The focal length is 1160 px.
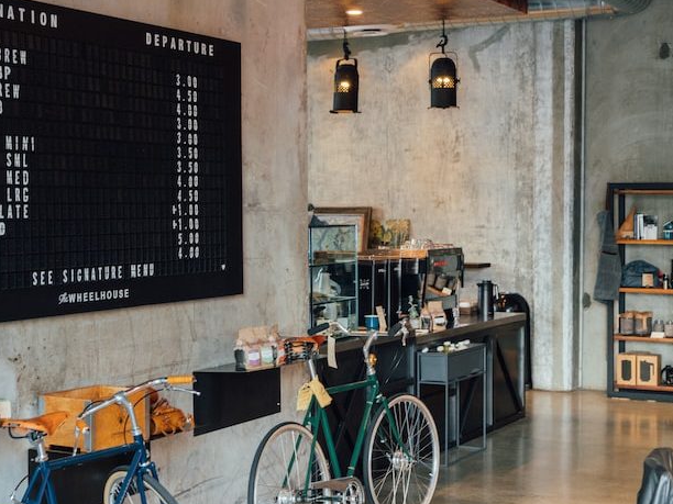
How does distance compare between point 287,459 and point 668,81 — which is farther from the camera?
point 668,81

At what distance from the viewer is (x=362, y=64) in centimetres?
1256

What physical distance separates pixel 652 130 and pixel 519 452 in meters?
4.22

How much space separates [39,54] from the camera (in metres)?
4.65

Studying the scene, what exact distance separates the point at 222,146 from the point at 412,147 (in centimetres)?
662

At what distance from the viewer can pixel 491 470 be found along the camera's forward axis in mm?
7945

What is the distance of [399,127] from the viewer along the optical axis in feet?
40.6

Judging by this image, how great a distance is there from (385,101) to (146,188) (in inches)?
290

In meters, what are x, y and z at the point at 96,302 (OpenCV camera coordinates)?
(-1.05, 0.22, 5.02)

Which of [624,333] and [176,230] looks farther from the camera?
[624,333]

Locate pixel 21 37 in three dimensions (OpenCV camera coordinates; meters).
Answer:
(-1.25, -0.85, 4.55)

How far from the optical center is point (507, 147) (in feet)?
38.8

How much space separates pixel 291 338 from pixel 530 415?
15.3ft

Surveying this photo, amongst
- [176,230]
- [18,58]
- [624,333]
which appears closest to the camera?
[18,58]

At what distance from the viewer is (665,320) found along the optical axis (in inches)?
450

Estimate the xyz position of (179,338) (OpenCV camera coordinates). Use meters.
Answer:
(-0.76, 0.42, 5.61)

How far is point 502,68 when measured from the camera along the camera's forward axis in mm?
11824

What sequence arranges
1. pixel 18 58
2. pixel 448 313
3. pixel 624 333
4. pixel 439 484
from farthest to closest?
pixel 624 333 → pixel 448 313 → pixel 439 484 → pixel 18 58

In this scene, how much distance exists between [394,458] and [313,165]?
692cm

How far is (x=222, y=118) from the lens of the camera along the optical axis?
5.87m

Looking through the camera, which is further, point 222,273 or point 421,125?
point 421,125

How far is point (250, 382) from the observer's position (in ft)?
19.8

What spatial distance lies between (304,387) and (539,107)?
6.53 m
